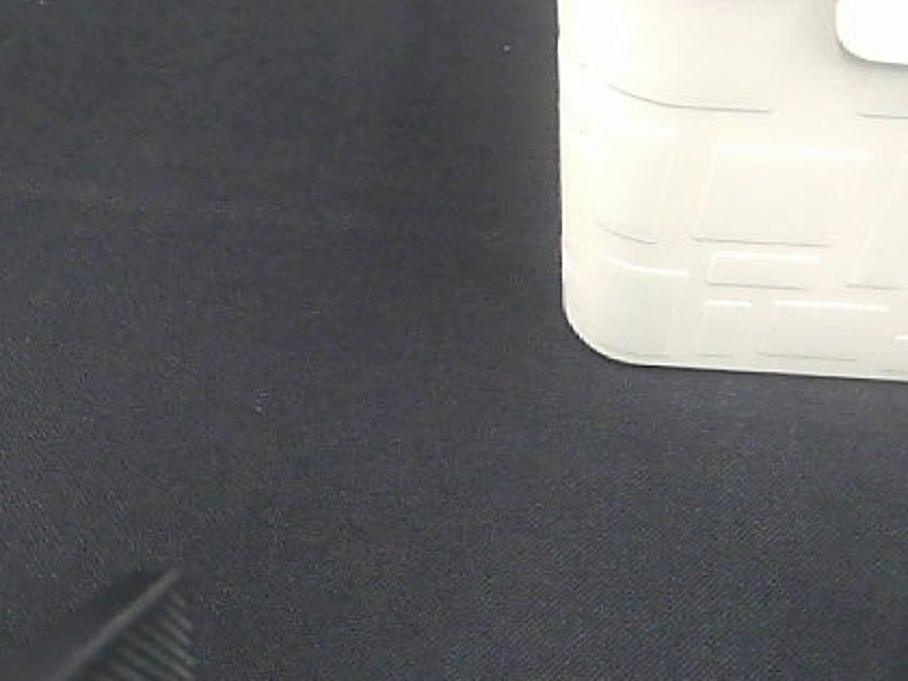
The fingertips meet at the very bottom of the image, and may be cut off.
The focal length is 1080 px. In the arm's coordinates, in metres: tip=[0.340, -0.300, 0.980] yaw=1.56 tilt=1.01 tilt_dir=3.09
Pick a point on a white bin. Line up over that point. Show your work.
White bin: at (870, 210)
Spot straight below the gripper: below the image
Gap right in the image ≈ 0.115 m
Gap up in the image ≈ 0.194 m
Image right, in the arm's axes = (cos(yaw), sin(yaw)) = (cos(1.56), sin(1.56)) = (0.011, 1.000)
Image up, in the arm's axes = (-sin(yaw), cos(yaw)) = (-1.000, 0.011)
Move = gap right × image right + gap up × image up = 0.115 × (0.011, 1.000) + 0.194 × (-1.000, 0.011) = (-0.193, 0.117) m
Target = tip + move = (0.340, -0.300) + (-0.193, 0.117) = (0.147, -0.183) m
Distance to move = √((-0.193)² + 0.117²) = 0.226 m
Lined up before moving (within 0.02 m)? 0.226 ≥ 0.02, so no
